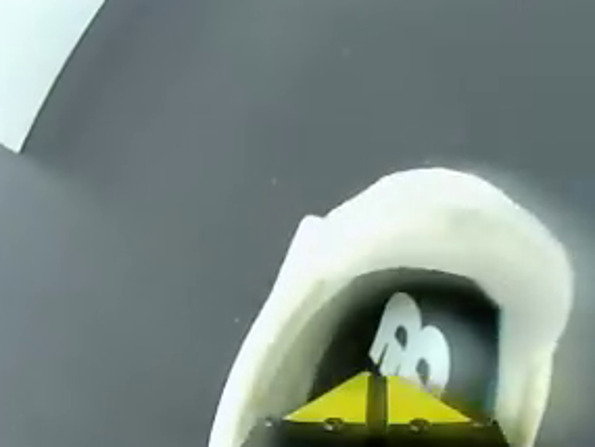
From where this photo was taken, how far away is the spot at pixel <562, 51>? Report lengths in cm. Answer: 18.6
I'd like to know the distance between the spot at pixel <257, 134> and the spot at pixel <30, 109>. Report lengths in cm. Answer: 12.8
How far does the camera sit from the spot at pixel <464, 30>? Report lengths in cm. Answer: 19.2
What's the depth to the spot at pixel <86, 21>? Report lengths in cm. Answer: 20.6
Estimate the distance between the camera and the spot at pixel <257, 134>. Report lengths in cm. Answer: 19.2
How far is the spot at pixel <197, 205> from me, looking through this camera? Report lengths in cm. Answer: 18.9
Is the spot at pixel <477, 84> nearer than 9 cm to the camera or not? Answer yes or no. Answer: No
